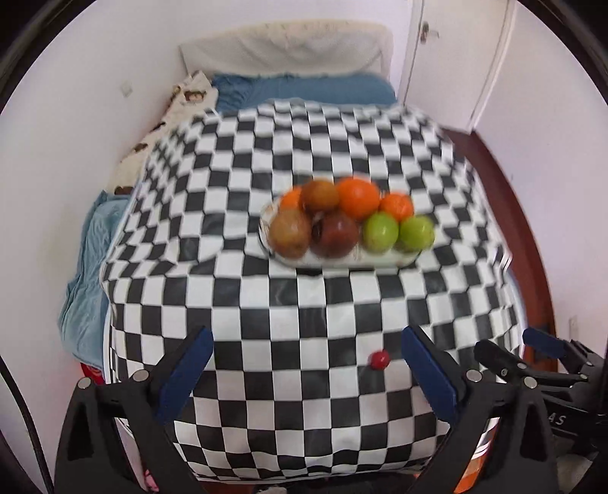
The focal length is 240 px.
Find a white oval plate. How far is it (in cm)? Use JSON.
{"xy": [360, 258], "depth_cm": 31.7}
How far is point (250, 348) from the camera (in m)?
0.27
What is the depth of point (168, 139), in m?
0.41
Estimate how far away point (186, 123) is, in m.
0.38
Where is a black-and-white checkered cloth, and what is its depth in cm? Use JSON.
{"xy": [288, 398], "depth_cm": 25.7}
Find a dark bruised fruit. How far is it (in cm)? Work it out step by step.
Location: (290, 227)
Opposite edges: (289, 208), (289, 258)
Size in the image = 258 − 208 = 50 px
Actual size ≈ 6.4 cm
Depth = focal length × actual size / size in the image = 240 × 6.4 / 50 = 30.7 cm
